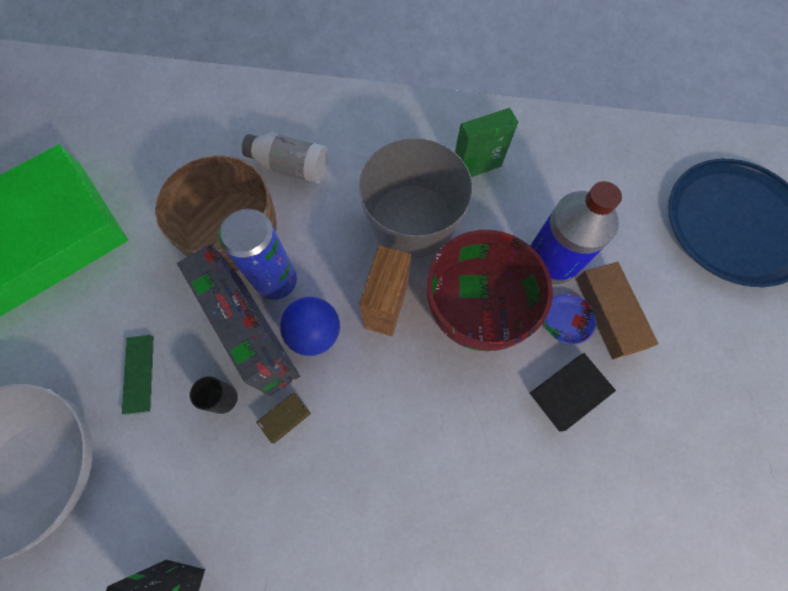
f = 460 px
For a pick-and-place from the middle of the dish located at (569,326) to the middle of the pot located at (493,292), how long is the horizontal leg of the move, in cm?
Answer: 10.6 cm
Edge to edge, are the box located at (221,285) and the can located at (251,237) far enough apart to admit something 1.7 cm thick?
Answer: nope
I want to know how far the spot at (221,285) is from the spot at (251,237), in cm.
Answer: 6.2 cm
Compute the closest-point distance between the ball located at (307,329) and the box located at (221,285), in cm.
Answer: 0.7 cm
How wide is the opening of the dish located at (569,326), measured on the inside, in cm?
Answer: 5.9 cm
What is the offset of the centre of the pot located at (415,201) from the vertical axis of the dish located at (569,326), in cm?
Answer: 23.0 cm
